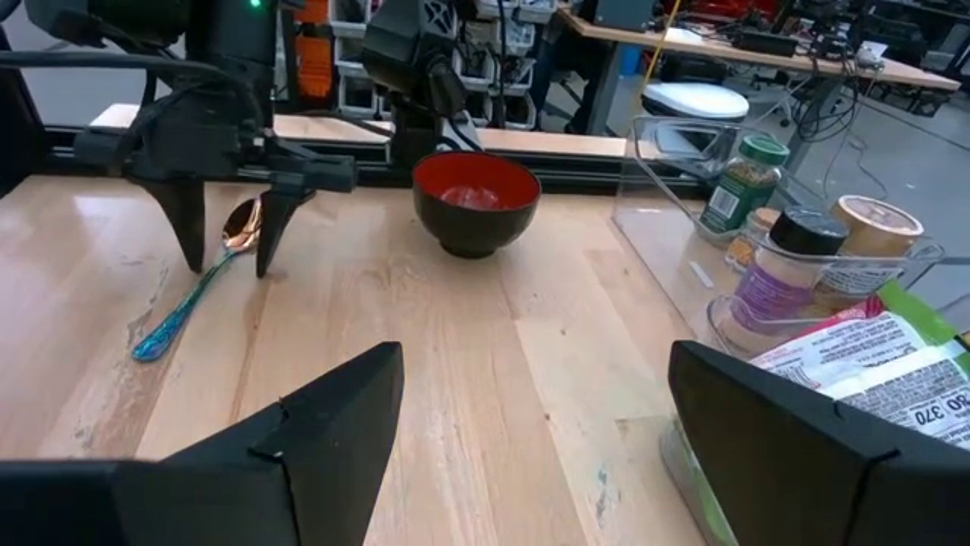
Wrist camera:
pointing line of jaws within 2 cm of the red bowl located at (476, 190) Nope
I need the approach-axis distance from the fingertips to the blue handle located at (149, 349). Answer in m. 0.179 m
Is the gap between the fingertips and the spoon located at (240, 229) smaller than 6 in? Nope
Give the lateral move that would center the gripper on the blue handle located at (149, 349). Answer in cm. Left: 22.8 cm
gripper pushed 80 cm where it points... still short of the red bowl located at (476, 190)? Nope
